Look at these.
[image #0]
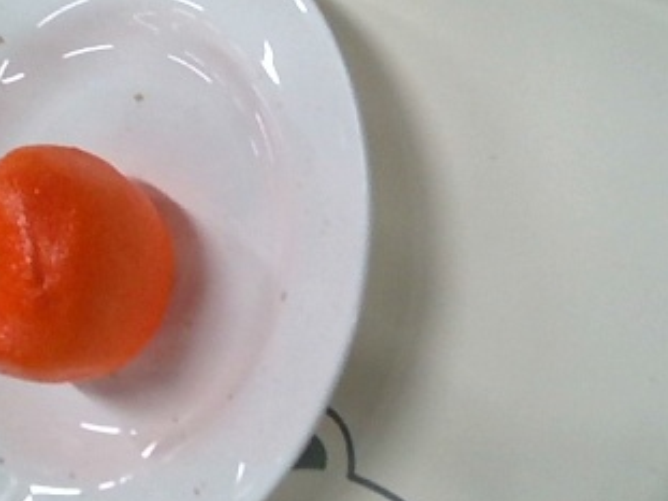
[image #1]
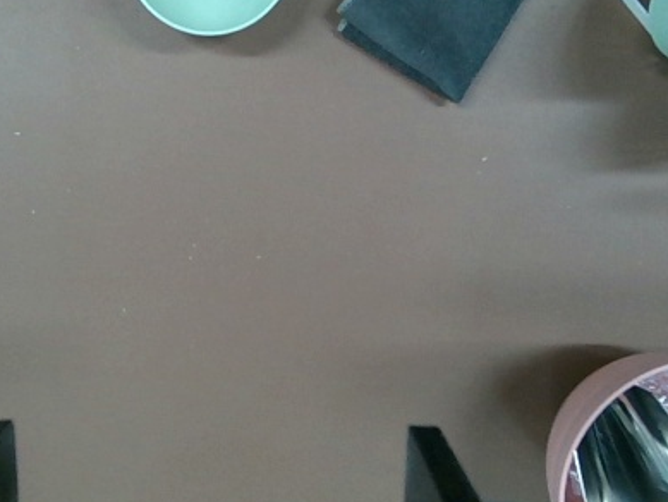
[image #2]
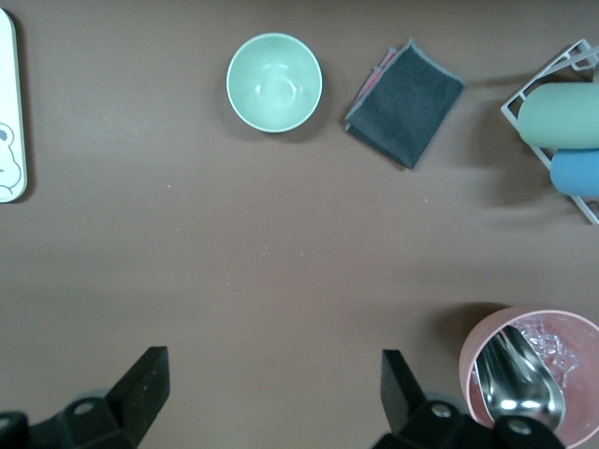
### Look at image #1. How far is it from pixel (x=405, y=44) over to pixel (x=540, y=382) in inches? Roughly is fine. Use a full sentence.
A straight line from pixel (x=405, y=44) to pixel (x=540, y=382) would be 12 inches long.

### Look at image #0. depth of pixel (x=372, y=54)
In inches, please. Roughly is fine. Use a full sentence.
Seen from the camera, pixel (x=372, y=54) lies at a depth of 10 inches.

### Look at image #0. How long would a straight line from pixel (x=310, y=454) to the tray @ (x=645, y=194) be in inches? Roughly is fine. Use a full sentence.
The vector from pixel (x=310, y=454) to the tray @ (x=645, y=194) has a length of 5 inches.

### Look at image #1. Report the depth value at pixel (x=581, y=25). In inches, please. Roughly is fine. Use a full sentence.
Pixel (x=581, y=25) lies at roughly 21 inches from the camera.

